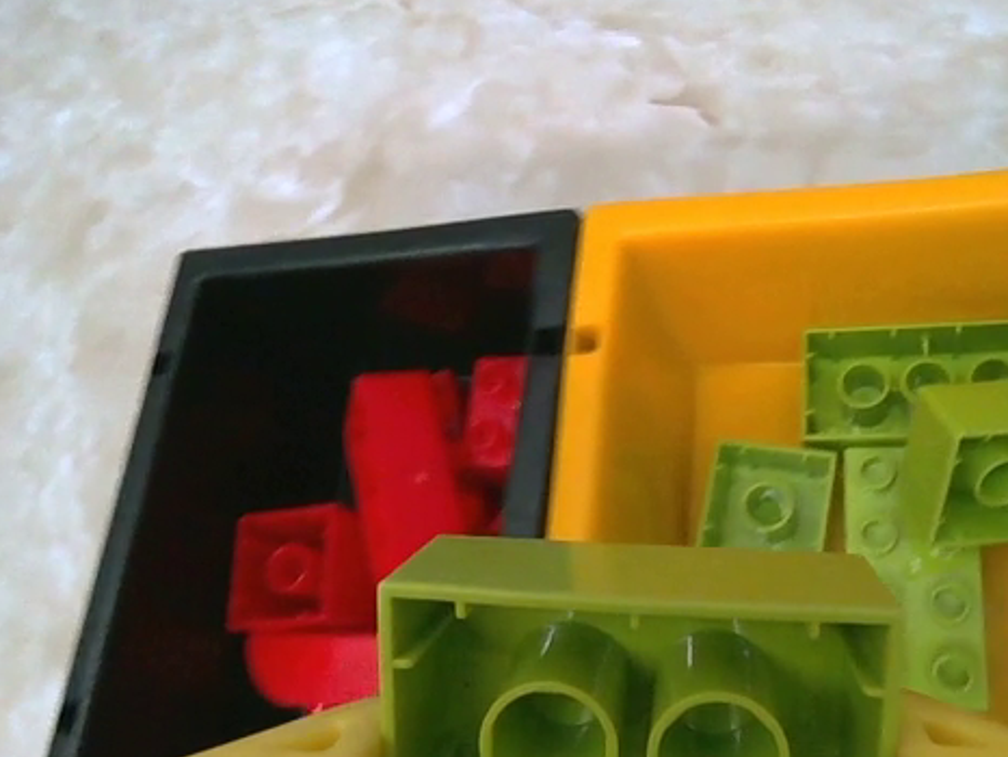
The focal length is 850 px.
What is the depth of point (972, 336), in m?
0.218
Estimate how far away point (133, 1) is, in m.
0.421
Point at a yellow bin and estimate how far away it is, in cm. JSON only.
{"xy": [697, 290], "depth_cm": 21.2}
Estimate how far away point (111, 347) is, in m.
0.347
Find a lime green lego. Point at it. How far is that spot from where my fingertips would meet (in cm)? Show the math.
Where the fingertips would meet: pixel (624, 739), depth ≈ 9.3 cm
Lime green lego: pixel (598, 673), depth ≈ 8.2 cm
Ahead = object depth - fingertip depth = 8.2 - 9.3 = -1.1 cm
Right of the fingertips ≈ -0.3 cm
Down from the fingertips ≈ -1.1 cm
Straight-line distance = sqrt(ahead^2 + right^2 + down^2) = sqrt((-1.1)^2 + (-0.3)^2 + (-1.1)^2) = 1.6 cm
